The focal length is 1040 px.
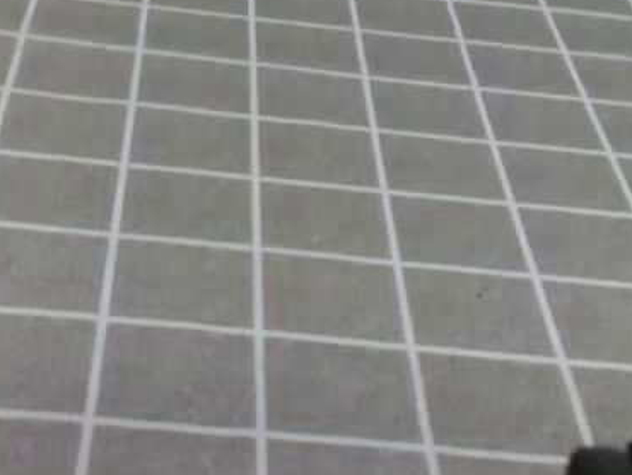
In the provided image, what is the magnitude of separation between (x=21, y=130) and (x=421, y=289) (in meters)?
0.154

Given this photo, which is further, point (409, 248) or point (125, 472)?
point (409, 248)

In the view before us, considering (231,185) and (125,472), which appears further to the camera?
(231,185)

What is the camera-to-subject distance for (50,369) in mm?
290

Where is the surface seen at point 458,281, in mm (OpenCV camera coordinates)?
(49, 15, 364)

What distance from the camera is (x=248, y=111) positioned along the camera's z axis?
0.415m

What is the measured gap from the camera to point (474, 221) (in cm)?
39.3

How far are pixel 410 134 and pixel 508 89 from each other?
0.070 meters

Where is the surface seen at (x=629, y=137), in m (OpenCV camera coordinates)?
(0.134, -0.043, 0.467)

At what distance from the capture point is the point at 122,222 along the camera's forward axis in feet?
1.134

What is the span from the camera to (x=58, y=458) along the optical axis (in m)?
0.268

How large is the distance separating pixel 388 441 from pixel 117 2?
253mm

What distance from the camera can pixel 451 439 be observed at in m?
0.306

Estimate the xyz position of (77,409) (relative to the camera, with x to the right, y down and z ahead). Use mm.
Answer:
(-66, 47, 282)

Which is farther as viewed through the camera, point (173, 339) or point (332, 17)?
point (332, 17)

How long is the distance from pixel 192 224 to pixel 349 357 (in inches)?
2.90

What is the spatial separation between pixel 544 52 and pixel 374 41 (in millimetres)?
86

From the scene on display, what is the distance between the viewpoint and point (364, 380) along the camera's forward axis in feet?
1.038

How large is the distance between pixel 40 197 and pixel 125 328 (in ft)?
0.219

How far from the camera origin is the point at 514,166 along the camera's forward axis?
0.429 meters

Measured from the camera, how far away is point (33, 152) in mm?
363
